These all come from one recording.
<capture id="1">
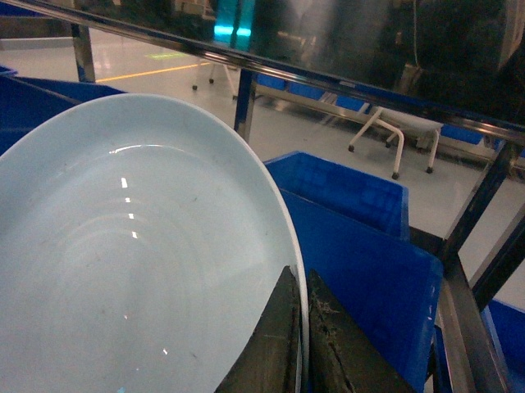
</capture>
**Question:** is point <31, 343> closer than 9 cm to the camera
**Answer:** no

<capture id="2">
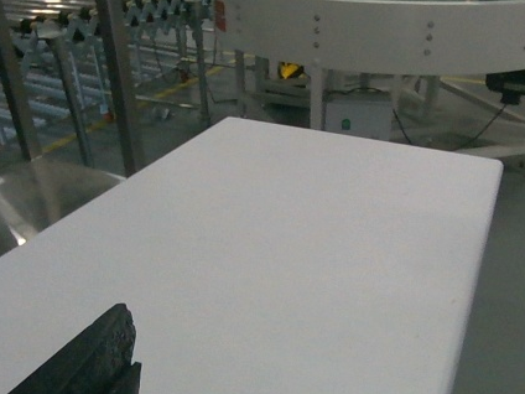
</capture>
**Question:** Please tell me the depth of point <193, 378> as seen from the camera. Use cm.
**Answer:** 42.2

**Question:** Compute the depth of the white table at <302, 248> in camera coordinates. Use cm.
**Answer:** 58.6

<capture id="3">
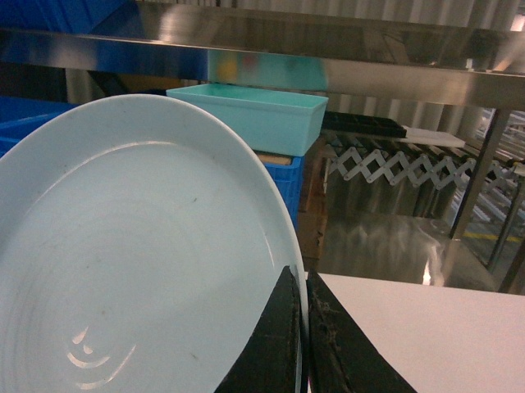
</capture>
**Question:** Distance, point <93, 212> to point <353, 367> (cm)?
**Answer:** 12.5

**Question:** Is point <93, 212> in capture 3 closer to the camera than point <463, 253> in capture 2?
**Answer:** yes

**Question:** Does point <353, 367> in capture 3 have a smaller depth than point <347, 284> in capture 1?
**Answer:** yes

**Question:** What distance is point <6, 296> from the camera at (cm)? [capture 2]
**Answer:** 52.9

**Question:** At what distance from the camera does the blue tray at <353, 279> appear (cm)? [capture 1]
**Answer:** 50.5

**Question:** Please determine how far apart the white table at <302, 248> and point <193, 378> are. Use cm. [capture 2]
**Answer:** 21.5

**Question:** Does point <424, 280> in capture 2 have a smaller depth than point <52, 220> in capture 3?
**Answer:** no

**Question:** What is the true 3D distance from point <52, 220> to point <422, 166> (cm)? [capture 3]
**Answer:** 167.8

